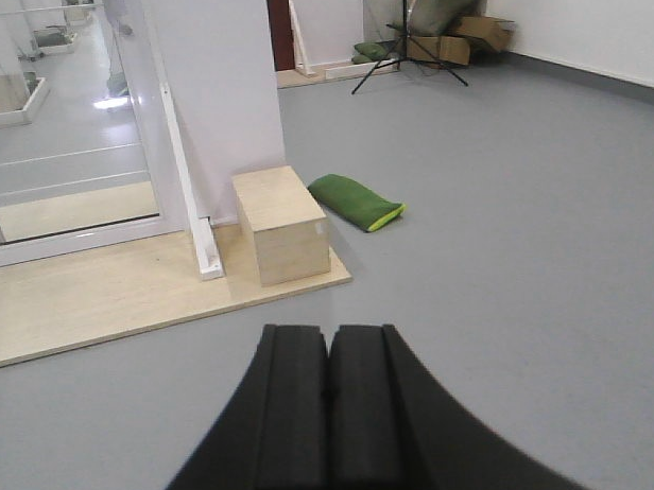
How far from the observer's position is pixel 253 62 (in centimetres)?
186.9

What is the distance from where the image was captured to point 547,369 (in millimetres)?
1310

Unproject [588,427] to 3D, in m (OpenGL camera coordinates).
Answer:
(0.558, -0.390, -1.149)

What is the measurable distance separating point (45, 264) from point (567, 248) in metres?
1.83

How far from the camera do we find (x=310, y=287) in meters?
1.69

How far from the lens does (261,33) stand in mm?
1823

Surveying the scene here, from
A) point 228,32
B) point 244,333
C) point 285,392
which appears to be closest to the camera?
point 285,392

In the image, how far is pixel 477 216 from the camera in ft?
6.64

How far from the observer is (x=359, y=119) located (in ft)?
10.61

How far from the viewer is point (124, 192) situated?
1.96 metres

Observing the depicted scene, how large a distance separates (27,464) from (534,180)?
2022mm

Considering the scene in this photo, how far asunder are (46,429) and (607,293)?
5.014ft

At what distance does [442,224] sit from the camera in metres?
2.00

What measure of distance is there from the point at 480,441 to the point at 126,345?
1582mm

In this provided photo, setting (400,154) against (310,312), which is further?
(400,154)

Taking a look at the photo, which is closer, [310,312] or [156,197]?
[310,312]

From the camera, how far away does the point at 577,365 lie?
4.292 feet

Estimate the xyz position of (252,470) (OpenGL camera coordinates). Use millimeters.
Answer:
(-12, -37, -88)

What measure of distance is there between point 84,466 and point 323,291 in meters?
0.80

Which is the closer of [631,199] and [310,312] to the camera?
[310,312]

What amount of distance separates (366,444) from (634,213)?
212.7cm

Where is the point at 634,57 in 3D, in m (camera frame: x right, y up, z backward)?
(1.762, 1.078, -3.006)

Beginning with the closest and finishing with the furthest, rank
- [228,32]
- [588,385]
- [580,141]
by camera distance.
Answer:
[588,385]
[228,32]
[580,141]
